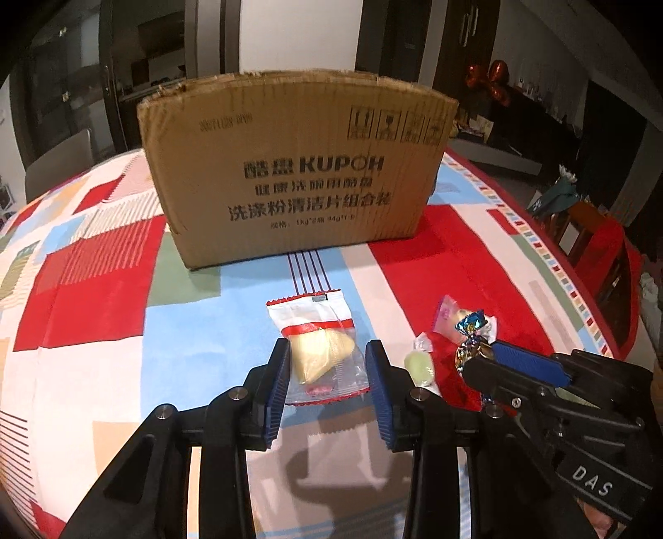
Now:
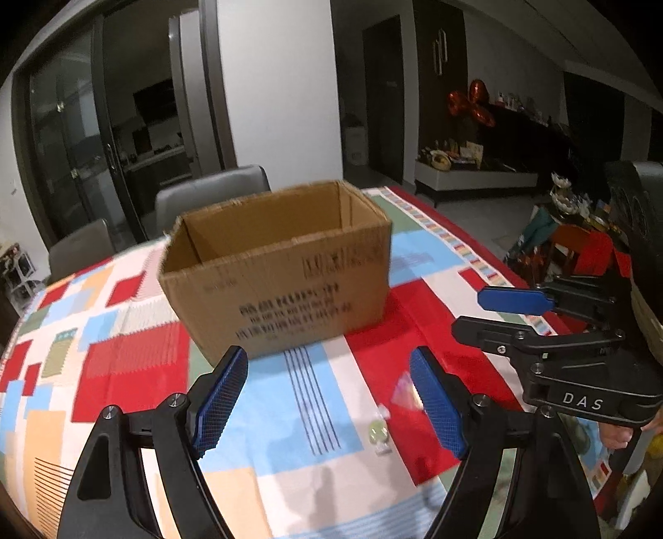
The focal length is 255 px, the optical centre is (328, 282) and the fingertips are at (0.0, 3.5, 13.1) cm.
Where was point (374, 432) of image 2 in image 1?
[412, 369]
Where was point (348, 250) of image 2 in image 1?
[407, 116]
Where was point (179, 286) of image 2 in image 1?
[166, 119]
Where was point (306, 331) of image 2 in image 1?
[325, 224]
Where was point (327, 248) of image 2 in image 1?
[385, 104]
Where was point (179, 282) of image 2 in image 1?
[168, 111]
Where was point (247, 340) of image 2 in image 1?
[241, 223]
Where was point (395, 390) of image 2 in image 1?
[437, 316]
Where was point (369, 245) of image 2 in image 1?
[430, 121]
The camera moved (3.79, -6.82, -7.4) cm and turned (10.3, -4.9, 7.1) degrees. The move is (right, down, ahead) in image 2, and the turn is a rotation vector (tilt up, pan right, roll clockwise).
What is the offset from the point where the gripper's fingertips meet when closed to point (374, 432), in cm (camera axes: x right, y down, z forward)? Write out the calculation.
In image 1: (412, 369)
Lens distortion: large, but it mostly cancels out here
Without the rotation = (412, 369) rotated by (-10.3, 4.9, -7.1) degrees = (460, 414)
Disparity in x = 460 - 374 = 86 px
Pixels from centre = 460 - 328 = 132 px
Depth = (focal length · move right - pixels from centre · move ahead) / disparity = (255 · 3.79 - 132 · (-7.4)) / 86 = (966.45 - (-976.8)) / 86 = 1943.25 / 86 = 22.6 cm
Right of the camera ≈ 4.7 cm
Down from the camera ≈ 15.4 cm
Offset = (right, down, depth) - fingertips = (4.7, 15.4, 22.6) - (0.0, 3.5, 13.1) = (4.7, 11.9, 9.5) cm
Is that point where the fingertips would close? no
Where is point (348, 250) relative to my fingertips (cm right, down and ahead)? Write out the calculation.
In image 1: (407, 116)
Lens distortion: too large to triangulate
Depth by eye ≈ 23.7 cm
Right of the camera = (x - centre x) · depth / focal length = (348 - 328) · 23.7 / 255 = 1.9 cm
Down from the camera = (y - centre y) · depth / focal length = (250 - 282) · 23.7 / 255 = -3.0 cm
Offset = (right, down, depth) - fingertips = (1.9, -3.0, 23.7) - (0.0, 3.5, 13.1) = (1.9, -6.5, 10.6) cm
Is that point where the fingertips would close? no
